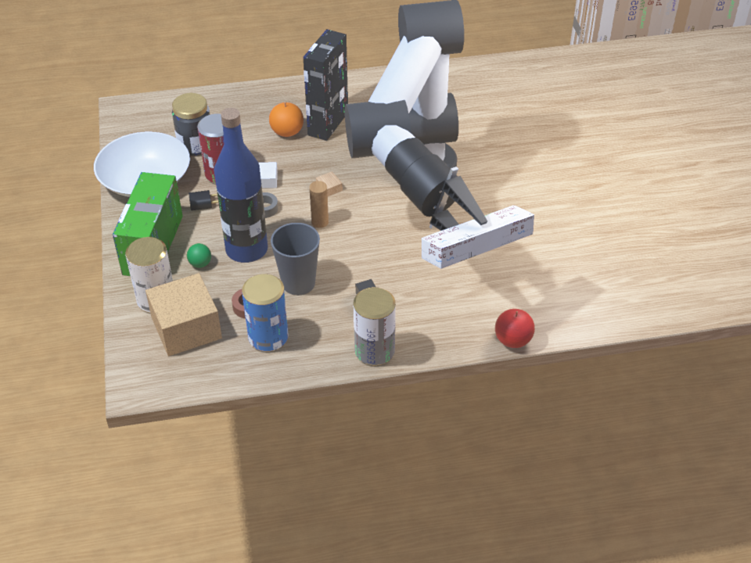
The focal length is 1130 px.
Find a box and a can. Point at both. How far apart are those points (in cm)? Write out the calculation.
Box: pixel (476, 237), depth ≈ 171.3 cm
Can: pixel (265, 312), depth ≈ 177.5 cm
Gap in the image plane ≈ 34.6 cm
Depth gap = 177.5 − 171.3 = 6.2 cm
Distance = √(gap in the image plane² + depth gap²) = √(34.6² + 6.2²) = 35.2 cm
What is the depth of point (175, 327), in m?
1.803
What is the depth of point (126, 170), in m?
2.152
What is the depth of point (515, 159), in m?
2.177
